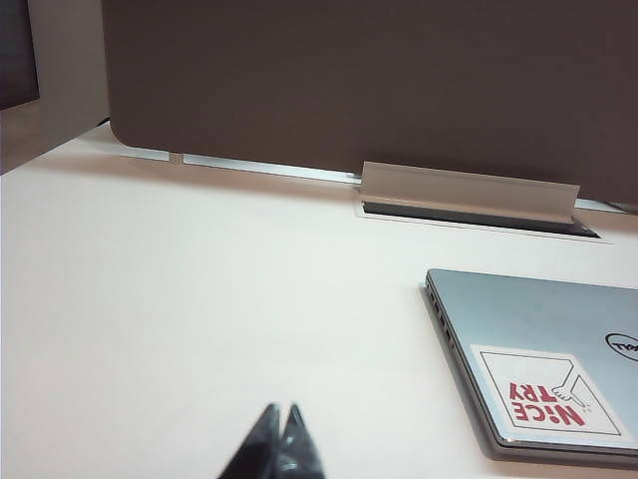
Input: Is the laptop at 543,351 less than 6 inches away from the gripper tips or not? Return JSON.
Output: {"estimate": false}
